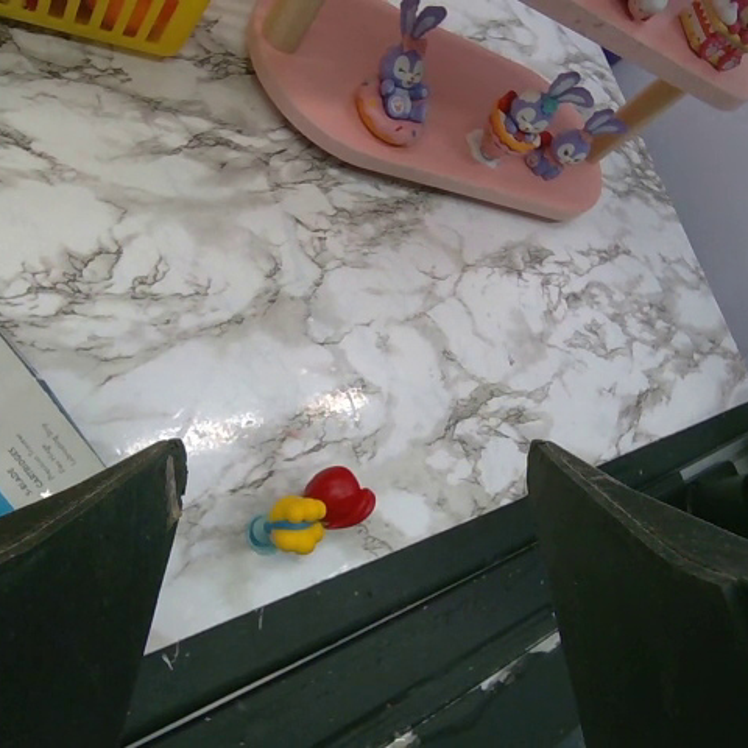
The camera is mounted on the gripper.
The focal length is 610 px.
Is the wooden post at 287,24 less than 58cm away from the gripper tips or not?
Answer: yes
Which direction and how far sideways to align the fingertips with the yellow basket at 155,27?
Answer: Best guess: 13.8cm left.
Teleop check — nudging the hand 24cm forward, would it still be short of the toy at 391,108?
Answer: yes
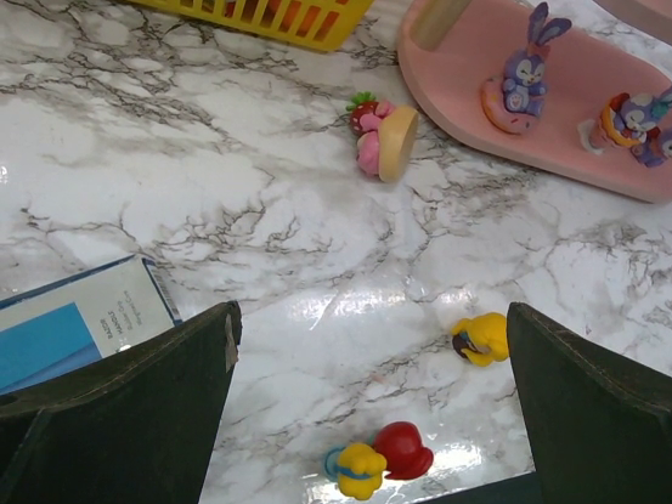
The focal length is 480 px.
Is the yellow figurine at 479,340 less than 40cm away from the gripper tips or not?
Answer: yes
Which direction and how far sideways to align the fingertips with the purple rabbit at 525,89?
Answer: Best guess: 12.5cm right.
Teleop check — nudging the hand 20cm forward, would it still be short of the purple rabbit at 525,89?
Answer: yes
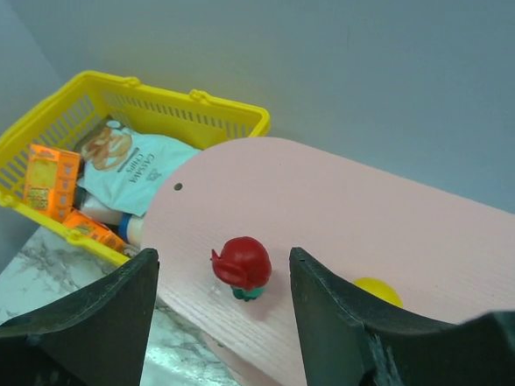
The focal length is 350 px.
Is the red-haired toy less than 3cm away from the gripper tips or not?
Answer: no
